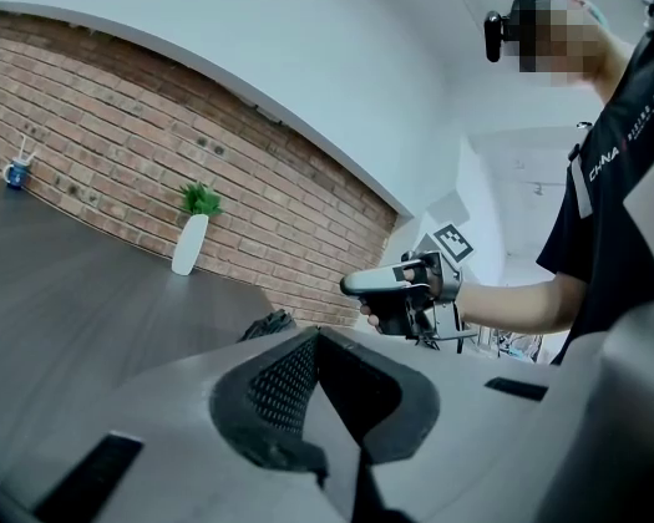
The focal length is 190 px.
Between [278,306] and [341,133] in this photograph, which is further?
[278,306]

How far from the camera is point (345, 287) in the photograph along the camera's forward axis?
21.4cm

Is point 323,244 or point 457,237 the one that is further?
point 323,244

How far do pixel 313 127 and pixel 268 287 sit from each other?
705mm

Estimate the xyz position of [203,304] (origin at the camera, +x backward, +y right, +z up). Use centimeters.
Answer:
(-43.6, -31.8, -12.0)

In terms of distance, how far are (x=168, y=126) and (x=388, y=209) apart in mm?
1217

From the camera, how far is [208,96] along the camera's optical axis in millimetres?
476

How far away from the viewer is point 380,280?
212mm

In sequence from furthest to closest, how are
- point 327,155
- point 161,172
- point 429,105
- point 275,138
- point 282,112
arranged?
point 429,105 > point 327,155 > point 275,138 > point 282,112 > point 161,172

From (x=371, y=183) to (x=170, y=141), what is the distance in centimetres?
91.3

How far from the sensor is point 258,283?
0.800m

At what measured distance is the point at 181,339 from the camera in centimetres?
28.0

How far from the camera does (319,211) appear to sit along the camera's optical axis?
88.5cm

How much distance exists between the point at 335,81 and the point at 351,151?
1.090 feet

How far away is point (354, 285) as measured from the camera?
0.209 meters

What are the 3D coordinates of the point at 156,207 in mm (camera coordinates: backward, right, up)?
(-504, -605, 175)

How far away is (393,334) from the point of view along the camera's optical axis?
10.81 inches

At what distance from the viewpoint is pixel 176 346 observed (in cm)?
25.6

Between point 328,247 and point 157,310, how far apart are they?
773 mm

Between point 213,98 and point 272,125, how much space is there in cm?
26.3

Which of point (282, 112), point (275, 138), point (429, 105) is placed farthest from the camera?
point (429, 105)

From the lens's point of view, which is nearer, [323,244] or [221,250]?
[221,250]

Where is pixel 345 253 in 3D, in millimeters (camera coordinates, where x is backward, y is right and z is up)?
(-1045, 104, 44)
